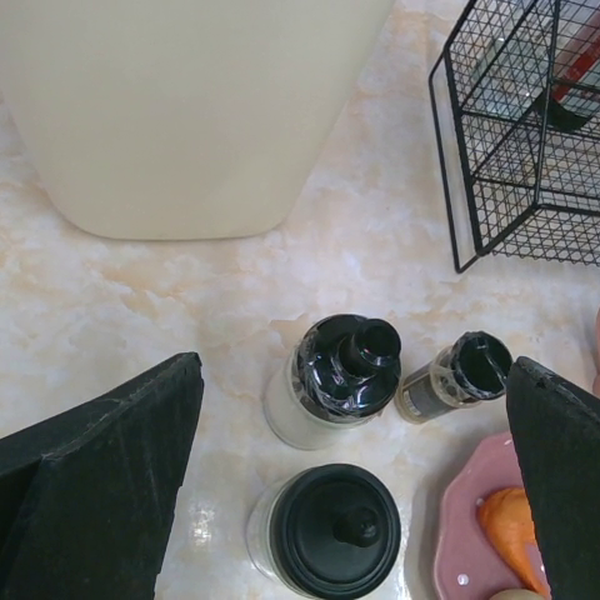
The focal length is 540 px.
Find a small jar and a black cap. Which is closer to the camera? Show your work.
Small jar: pixel (459, 380), depth ≈ 31.4 cm
Black cap: pixel (334, 521), depth ≈ 25.4 cm
Compare the depths: 25.4 < 31.4
Closer to the camera: black cap
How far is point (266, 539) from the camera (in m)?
0.269
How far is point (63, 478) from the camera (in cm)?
8.0
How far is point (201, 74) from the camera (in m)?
0.237
